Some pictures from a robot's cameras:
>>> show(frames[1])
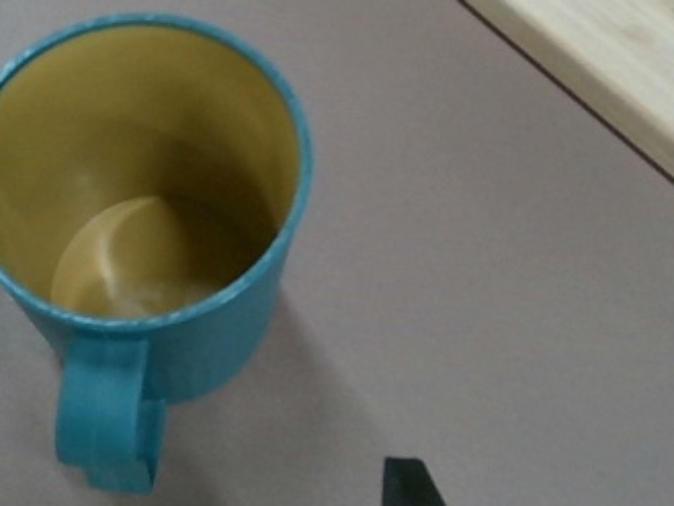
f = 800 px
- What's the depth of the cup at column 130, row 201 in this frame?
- Around 27.4 centimetres
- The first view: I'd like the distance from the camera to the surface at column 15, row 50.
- Around 29.7 centimetres
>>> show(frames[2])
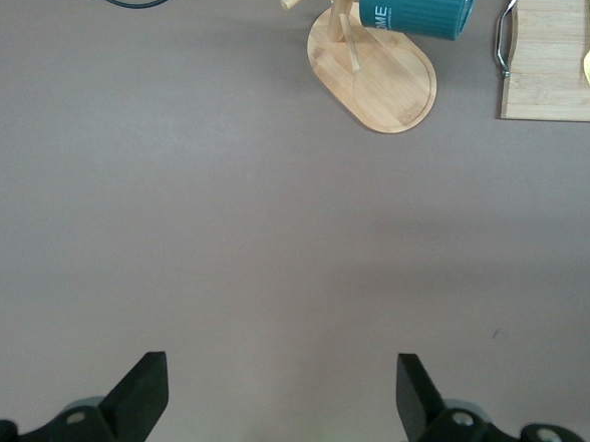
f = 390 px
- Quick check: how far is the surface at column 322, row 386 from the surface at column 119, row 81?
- Around 60.2 centimetres
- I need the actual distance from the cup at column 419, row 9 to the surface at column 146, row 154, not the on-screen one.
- Around 44.9 centimetres
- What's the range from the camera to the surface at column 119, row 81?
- Around 61.1 centimetres
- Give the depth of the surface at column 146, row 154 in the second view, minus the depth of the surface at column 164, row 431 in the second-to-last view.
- 37.7 centimetres
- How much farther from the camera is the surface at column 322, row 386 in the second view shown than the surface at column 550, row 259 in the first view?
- 38.0 centimetres
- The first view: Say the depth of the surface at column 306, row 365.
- Around 26.4 centimetres
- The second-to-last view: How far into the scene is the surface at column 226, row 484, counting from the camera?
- Around 24.6 centimetres
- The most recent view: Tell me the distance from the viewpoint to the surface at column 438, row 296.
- Around 64.6 centimetres
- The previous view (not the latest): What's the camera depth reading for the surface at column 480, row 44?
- Around 32.8 centimetres
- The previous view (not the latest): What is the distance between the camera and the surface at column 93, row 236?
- Around 26.8 centimetres
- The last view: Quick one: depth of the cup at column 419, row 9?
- Around 36.5 centimetres
